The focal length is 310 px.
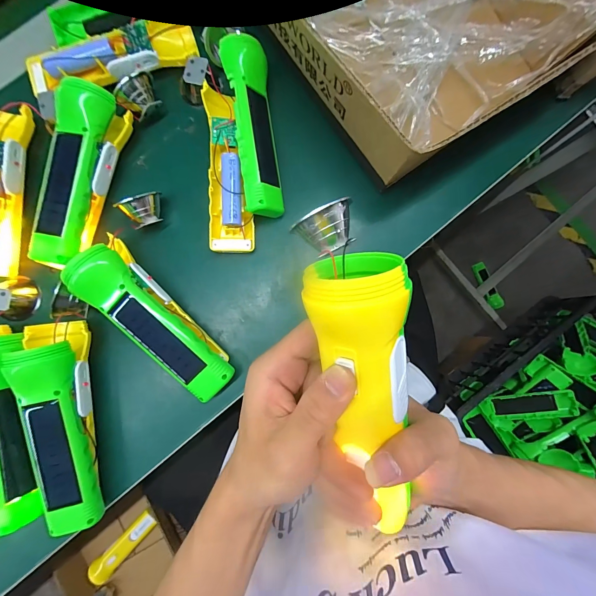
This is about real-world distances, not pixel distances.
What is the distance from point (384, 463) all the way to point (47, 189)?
0.343m

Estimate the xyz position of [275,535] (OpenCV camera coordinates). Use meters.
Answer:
(-0.017, 0.187, 0.244)

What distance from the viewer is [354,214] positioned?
0.339m

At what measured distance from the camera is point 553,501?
0.769 ft

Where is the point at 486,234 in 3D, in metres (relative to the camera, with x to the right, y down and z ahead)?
(0.651, -0.219, 1.070)

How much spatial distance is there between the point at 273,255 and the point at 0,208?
253 millimetres

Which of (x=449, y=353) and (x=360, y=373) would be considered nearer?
(x=360, y=373)

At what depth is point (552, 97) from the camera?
0.332 metres

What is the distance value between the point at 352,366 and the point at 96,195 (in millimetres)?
288

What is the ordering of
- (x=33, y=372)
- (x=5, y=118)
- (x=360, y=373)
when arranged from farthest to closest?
(x=5, y=118) > (x=33, y=372) > (x=360, y=373)

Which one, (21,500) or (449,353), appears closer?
(21,500)

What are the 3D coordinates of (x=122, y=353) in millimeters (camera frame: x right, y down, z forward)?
(-178, 56, 313)

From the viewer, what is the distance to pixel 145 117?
12.08 inches

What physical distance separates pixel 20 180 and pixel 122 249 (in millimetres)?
123

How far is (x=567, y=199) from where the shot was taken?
3.551ft

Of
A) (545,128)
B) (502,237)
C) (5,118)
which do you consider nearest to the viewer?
(5,118)

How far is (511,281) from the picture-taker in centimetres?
109.7

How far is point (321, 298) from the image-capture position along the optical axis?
137mm

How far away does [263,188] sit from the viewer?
28.2cm

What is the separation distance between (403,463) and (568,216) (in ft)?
4.347

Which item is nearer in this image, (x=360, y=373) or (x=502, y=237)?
(x=360, y=373)

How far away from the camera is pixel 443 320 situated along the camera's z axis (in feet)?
3.615

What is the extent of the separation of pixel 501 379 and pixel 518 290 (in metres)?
0.722
